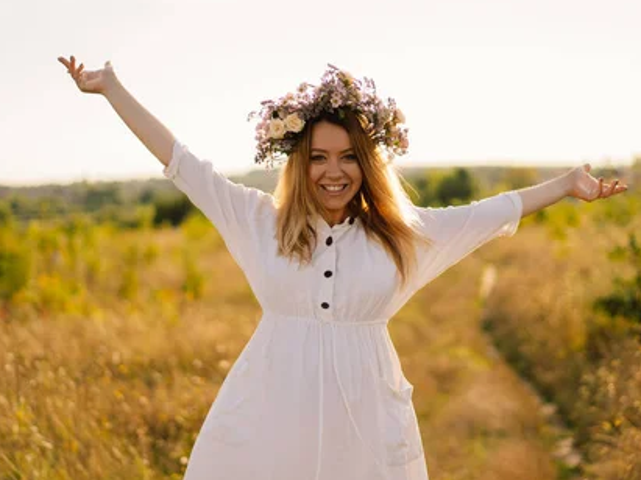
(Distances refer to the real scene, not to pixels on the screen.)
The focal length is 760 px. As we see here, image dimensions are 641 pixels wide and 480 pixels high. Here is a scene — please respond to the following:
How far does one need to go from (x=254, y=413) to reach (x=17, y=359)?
404 centimetres

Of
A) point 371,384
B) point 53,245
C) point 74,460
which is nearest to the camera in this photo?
point 371,384

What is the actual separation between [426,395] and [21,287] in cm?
637

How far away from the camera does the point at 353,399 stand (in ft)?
8.80

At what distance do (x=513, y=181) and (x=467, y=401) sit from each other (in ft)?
179

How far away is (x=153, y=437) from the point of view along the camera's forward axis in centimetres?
547

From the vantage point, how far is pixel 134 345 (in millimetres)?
7205

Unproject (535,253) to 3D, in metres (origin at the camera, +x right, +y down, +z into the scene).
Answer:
(4.99, 0.31, 17.63)

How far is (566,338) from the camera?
8.42 metres

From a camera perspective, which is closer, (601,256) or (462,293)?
(601,256)

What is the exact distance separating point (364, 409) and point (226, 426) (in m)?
0.49

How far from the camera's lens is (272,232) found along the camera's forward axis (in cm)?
278

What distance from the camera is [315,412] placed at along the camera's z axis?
2671mm

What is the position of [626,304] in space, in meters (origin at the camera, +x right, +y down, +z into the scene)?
(2.83, 0.60, 7.05)

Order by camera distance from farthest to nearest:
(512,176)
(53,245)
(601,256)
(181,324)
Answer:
1. (512,176)
2. (53,245)
3. (601,256)
4. (181,324)

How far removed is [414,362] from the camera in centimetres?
897

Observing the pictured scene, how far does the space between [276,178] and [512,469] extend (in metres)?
3.56

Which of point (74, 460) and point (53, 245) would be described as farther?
point (53, 245)

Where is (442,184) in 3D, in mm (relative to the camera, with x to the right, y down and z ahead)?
(7577, -3451, 47384)

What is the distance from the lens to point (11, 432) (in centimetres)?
467

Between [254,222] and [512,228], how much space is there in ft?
3.29

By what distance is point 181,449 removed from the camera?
5221 mm

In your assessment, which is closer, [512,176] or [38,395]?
[38,395]
